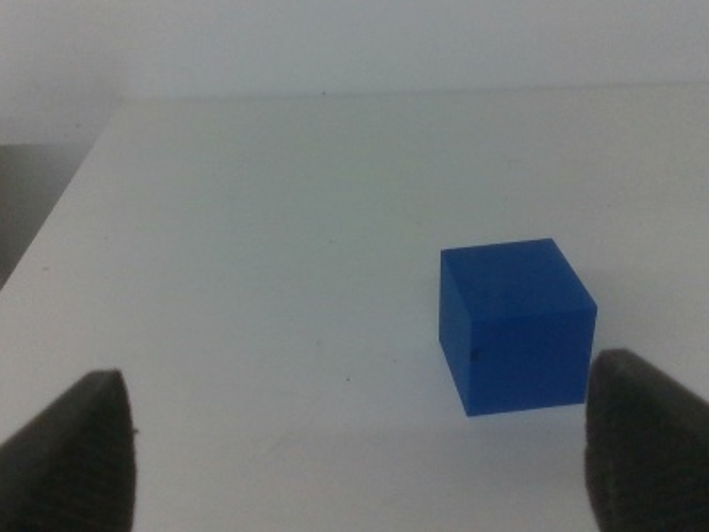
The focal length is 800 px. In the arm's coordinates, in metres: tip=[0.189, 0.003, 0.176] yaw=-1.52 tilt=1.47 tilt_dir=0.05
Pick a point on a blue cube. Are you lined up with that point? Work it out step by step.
Blue cube: at (514, 303)
Spot straight below the gripper: below the picture
Gap right in the picture: about 0.062 m
Gap up in the picture: about 0.166 m
Picture right, in the arm's axes = (cos(yaw), sin(yaw)) = (cos(-1.52), sin(-1.52)) = (0.051, -0.999)
Picture up, in the arm's axes = (-sin(yaw), cos(yaw)) = (0.999, 0.051)
Move = gap right * picture right + gap up * picture up = 0.062 * (0.051, -0.999) + 0.166 * (0.999, 0.051) = (0.169, -0.053) m
Goal = tip + move = (0.189, 0.003) + (0.169, -0.053) = (0.358, -0.050) m
Distance to move = sqrt(0.169^2 + (-0.053)^2) = 0.177 m
Lined up (within 0.02 m)? 0.177 >= 0.02, so no
